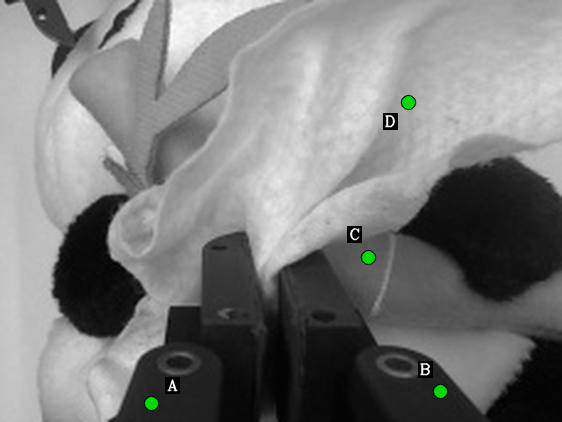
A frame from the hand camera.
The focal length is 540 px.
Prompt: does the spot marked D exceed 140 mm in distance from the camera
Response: No

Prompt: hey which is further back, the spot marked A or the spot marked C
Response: The spot marked C is further away.

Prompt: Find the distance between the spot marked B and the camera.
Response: Somewhere near 66 mm.

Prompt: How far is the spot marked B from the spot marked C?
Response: Close to 31 mm.

